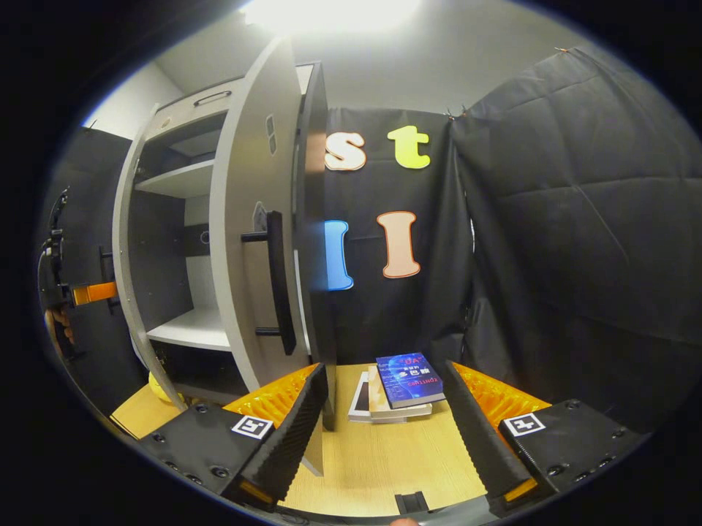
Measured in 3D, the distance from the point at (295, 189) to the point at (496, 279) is 73.5 cm.
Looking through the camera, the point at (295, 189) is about 36.8 cm away.
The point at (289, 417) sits 8.1 cm from the camera.
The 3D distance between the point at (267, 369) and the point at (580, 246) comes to 69.2 cm.
